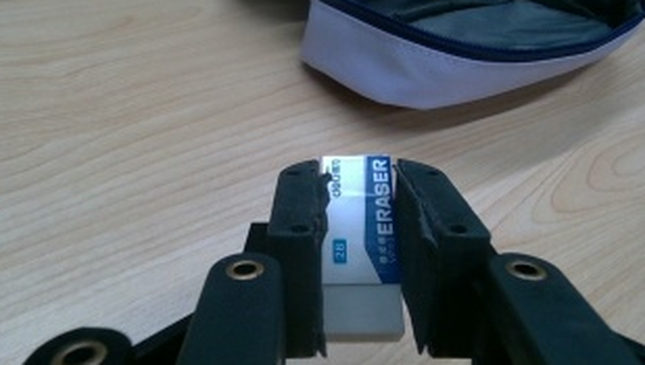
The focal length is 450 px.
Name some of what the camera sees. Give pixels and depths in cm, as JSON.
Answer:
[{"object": "white eraser", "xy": [357, 236], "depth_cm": 10.2}]

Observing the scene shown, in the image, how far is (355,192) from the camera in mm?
113

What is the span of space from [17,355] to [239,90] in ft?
0.491

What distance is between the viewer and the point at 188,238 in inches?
6.65

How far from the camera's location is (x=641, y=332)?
0.169 meters

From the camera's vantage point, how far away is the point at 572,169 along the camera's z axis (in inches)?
8.94

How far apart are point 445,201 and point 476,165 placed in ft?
0.467

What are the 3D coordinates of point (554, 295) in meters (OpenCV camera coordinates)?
(0.033, 0.016, 0.065)

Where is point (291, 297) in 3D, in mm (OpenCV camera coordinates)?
(-5, 20, 79)

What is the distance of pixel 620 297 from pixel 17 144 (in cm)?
25.3

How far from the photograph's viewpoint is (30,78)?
21.8cm

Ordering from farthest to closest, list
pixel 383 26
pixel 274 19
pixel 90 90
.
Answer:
pixel 274 19, pixel 90 90, pixel 383 26

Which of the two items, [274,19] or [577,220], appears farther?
[274,19]

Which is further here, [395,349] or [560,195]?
[560,195]

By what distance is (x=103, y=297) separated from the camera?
149 mm

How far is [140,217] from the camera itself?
172mm

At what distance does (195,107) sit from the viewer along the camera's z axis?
220mm

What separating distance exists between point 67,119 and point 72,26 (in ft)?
0.279
